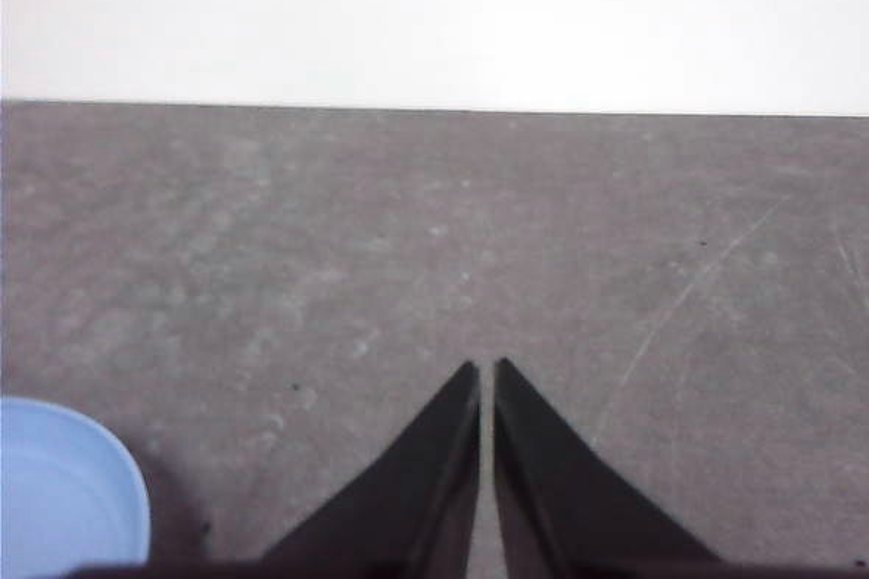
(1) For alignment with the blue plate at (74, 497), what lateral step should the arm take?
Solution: left: 16.1 centimeters
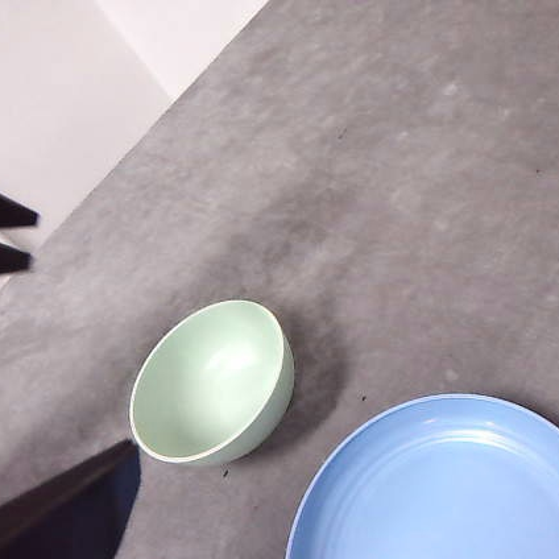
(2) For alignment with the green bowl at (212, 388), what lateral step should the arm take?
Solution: left: 12.3 centimeters
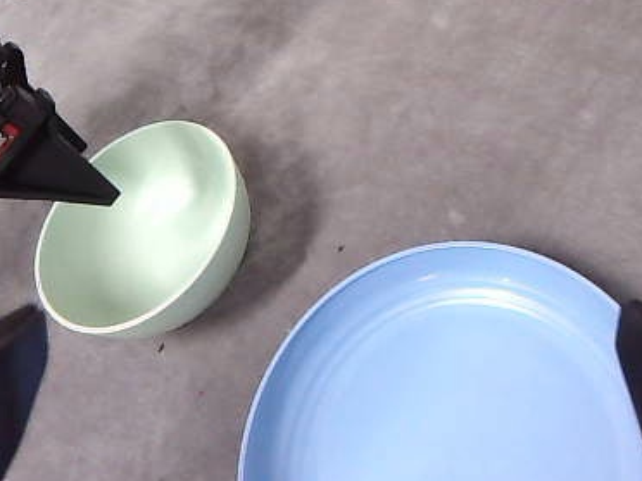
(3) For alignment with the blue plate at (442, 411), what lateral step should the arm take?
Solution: right: 5.1 centimeters
